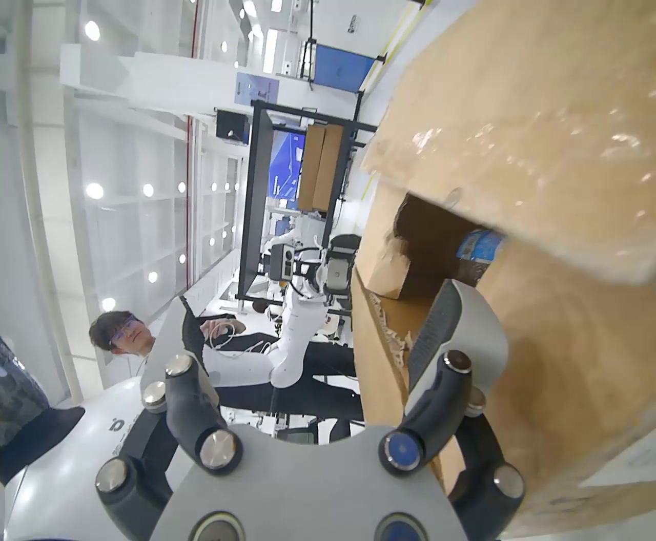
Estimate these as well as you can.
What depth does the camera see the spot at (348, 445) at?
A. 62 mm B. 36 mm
A.
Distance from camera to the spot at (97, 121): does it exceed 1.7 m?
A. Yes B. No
A.
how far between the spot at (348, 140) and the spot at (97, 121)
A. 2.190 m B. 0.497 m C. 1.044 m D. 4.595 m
D.
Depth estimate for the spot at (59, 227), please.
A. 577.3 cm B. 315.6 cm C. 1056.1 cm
B.
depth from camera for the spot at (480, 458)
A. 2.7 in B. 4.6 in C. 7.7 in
A.
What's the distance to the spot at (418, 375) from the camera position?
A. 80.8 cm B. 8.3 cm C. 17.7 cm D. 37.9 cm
B.
